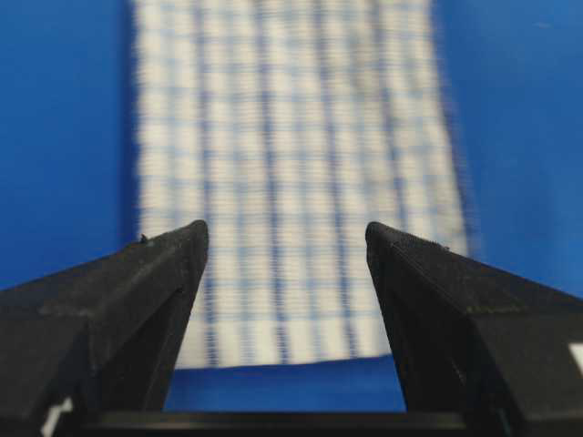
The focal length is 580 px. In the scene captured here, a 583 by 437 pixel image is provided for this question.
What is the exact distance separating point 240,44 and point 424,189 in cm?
10.2

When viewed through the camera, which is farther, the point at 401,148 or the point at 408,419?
the point at 401,148

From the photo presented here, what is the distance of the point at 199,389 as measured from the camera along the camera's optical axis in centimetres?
22.0

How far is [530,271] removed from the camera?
0.786 feet

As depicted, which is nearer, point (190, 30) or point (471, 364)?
point (471, 364)

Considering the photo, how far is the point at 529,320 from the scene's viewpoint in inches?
3.53

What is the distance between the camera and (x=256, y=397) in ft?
0.724

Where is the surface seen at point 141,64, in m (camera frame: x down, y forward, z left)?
(-0.065, 0.248, 0.060)

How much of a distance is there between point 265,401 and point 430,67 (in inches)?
6.28

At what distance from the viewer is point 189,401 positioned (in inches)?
8.60

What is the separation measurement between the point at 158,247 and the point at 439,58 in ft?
0.585

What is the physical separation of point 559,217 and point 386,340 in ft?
0.305

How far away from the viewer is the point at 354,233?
238mm

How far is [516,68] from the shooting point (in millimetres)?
263

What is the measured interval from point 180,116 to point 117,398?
0.148 metres

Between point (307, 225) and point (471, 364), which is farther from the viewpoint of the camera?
point (307, 225)

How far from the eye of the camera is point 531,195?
248 millimetres

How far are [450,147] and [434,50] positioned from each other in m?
0.046

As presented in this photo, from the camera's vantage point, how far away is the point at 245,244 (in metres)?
0.233

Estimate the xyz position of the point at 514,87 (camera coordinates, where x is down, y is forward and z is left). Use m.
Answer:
(-0.057, 0.260, -0.105)

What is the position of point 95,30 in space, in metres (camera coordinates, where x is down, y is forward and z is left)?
(-0.080, 0.250, 0.081)
